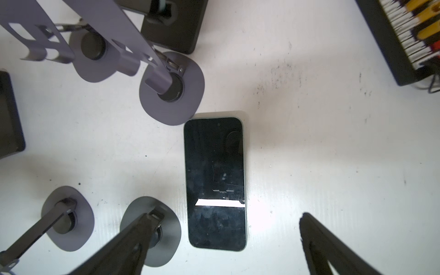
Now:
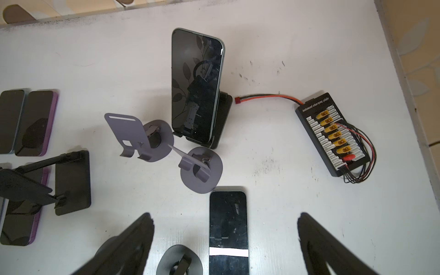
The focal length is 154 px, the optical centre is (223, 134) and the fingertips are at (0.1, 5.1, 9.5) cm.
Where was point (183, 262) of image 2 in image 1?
[153, 219]
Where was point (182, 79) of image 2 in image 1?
out of view
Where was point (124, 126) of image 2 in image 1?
out of view
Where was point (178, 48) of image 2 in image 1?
out of view
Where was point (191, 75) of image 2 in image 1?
out of view
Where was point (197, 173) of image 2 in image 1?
[164, 95]
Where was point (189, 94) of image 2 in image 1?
out of view
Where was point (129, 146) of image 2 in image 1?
[32, 41]
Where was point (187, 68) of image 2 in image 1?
out of view
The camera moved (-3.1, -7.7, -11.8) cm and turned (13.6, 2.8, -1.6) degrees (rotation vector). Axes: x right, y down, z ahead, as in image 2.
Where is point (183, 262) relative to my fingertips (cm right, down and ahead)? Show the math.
Match in image 1: (153, 219)
Lens distortion: small
With the camera's turn undone = (153, 219) rotated by (-13.6, -2.8, 1.6) degrees = (126, 276)
Disparity in x = 126 - 183 = -57 px
Pixels from centre = 126 - 223 = -97 px
Depth = (focal length * move right - pixels from centre * move ahead) / disparity = (154 * (-3.1) - (-97) * (-11.8)) / (-57) = (-477.4 - 1144.6) / (-57) = -1622 / (-57) = 28.5 cm
Right of the camera ≈ -7.4 cm
Down from the camera ≈ 22.1 cm
From the fingertips = (right, down, depth) - fingertips = (-7.4, 22.1, 28.5) - (0.1, 5.1, 9.5) = (-7.5, 17.0, 19.0) cm
Would the fingertips close on that exact spot? no
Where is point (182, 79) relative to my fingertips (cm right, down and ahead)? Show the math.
Match in image 1: out of view, so can't triangulate
Depth ≈ 21.7 cm
Right of the camera ≈ -5.8 cm
Down from the camera ≈ -7.2 cm
From the fingertips = (right, down, depth) - fingertips = (-5.8, -7.2, 21.7) - (0.1, 5.1, 9.5) = (-5.9, -12.3, 12.2) cm
Would the fingertips close on that exact spot? no
